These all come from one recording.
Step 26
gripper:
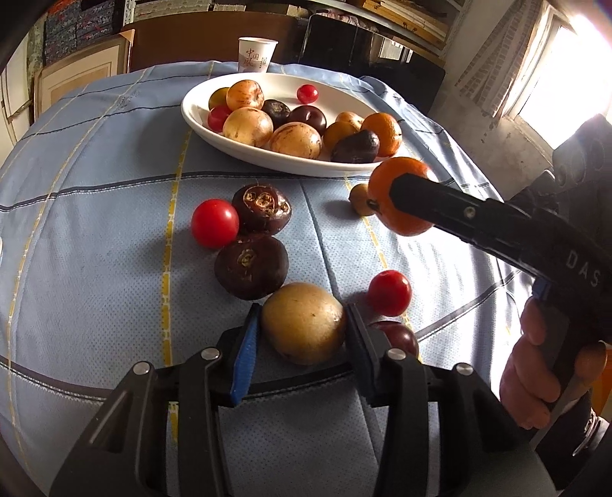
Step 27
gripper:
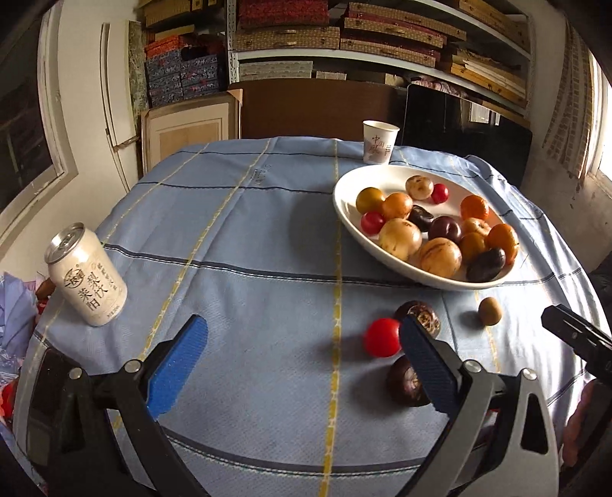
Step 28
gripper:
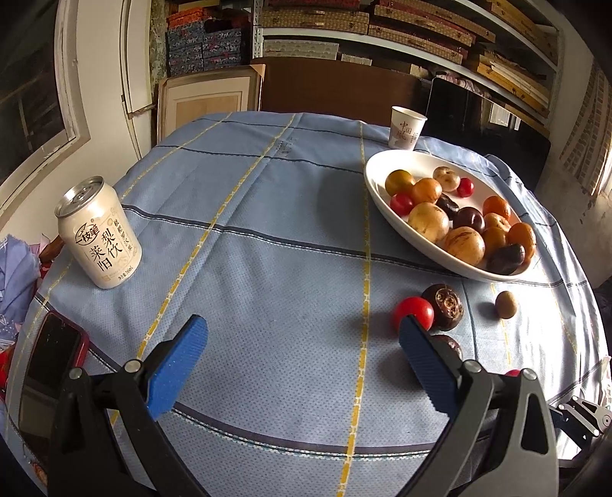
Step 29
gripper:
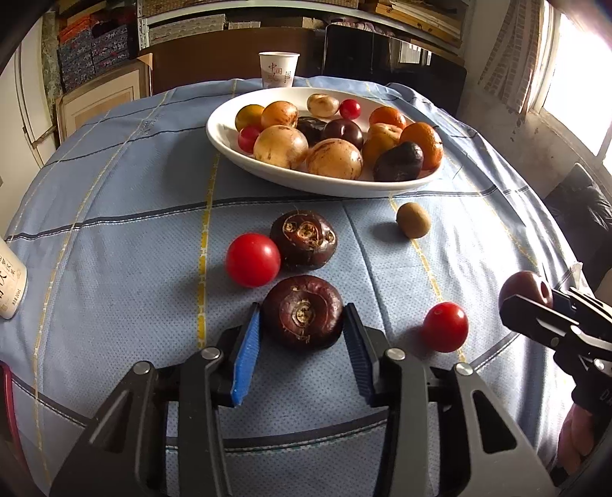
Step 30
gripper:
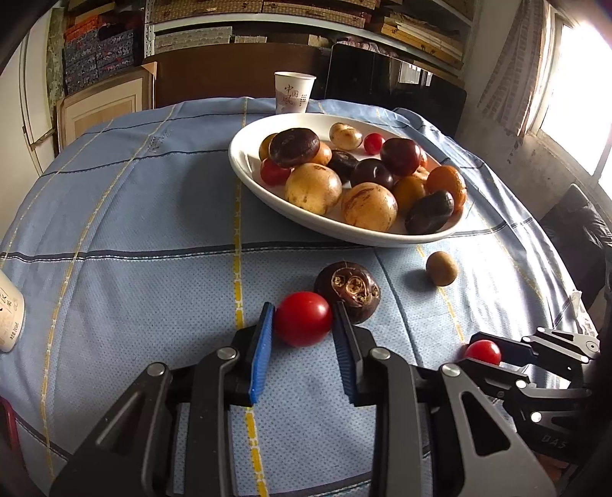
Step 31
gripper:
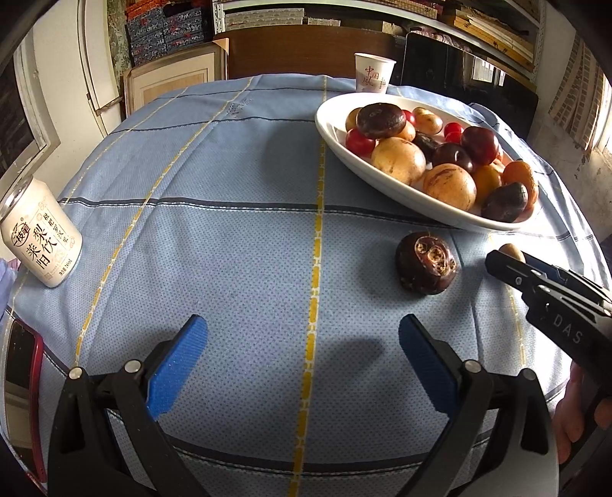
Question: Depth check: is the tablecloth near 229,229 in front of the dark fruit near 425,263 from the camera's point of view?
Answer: no

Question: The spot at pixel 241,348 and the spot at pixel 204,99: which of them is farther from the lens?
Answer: The spot at pixel 204,99, it's more distant.

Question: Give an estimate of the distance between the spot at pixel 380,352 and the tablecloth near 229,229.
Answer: roughly 125 mm

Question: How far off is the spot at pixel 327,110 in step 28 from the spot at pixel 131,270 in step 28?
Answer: 1204 mm

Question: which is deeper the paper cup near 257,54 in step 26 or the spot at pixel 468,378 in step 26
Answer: That would be the paper cup near 257,54 in step 26.

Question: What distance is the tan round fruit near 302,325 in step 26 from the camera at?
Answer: Estimated at 104 mm.

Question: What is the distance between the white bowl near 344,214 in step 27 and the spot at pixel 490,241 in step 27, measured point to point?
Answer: They're about 171 mm apart.

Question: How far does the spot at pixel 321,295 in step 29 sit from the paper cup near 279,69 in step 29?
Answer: About 392 mm.

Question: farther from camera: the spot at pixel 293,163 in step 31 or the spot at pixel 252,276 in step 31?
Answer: The spot at pixel 293,163 in step 31 is the farther one.

